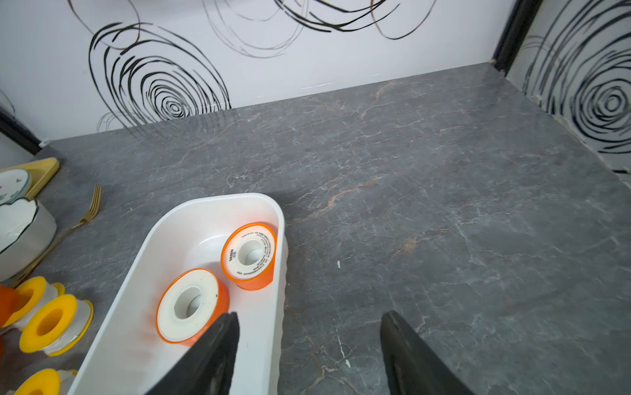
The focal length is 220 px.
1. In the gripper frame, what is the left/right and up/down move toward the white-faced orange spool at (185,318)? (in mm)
left: 128, then down: 118
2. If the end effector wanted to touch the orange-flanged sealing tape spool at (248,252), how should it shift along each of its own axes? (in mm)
left: 76, then down: 91, then forward: 151
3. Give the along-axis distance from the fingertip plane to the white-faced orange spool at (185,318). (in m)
0.087
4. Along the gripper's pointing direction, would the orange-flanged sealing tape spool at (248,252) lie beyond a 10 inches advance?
no
